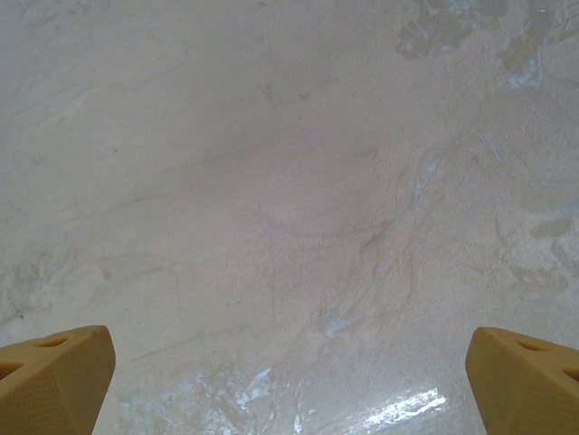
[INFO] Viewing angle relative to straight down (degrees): 11
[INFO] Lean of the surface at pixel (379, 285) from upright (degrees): 90
